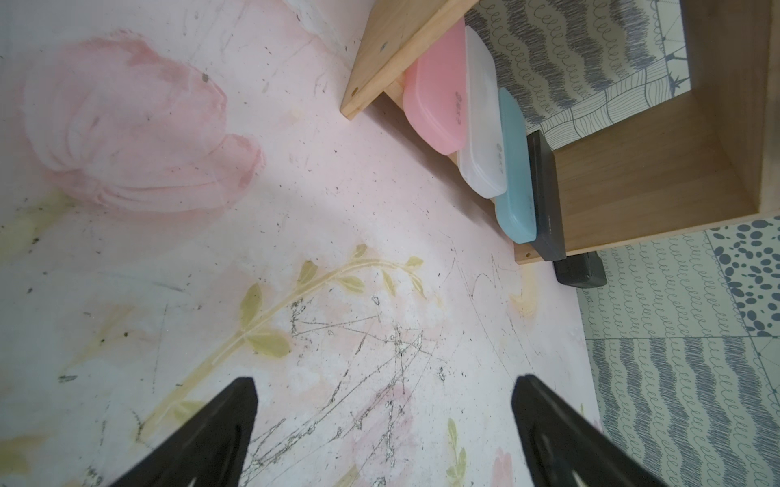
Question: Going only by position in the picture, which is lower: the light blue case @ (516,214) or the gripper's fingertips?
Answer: The gripper's fingertips.

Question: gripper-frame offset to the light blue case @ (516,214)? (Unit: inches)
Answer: right: 5.9; down: 1.2; forward: 8.9

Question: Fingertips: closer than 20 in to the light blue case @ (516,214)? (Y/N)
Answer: Y.

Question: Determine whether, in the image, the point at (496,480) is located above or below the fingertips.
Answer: Below.

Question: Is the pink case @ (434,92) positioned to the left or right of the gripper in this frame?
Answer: right

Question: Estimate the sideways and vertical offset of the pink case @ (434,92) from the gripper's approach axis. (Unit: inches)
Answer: right: 1.7; up: 3.4

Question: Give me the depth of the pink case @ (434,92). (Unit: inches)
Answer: 9.5

